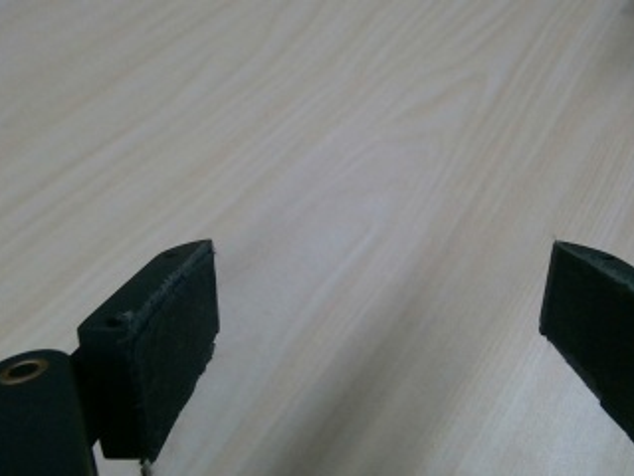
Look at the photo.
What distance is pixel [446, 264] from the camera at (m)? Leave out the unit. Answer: 0.189
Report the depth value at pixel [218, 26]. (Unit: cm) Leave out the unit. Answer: 27.0
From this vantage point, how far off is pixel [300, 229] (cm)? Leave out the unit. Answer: 20.0
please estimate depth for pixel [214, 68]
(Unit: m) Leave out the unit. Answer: 0.252
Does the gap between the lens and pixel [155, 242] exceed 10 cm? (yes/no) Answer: Yes.
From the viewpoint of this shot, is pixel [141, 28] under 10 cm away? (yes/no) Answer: No.
